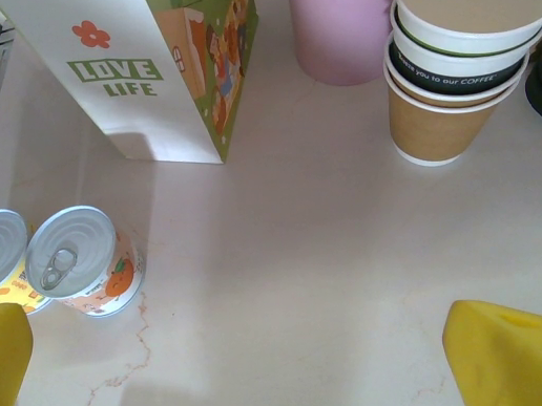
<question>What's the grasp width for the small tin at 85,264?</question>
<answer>9.3 centimetres</answer>
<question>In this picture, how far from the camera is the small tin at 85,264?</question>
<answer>30.7 centimetres</answer>
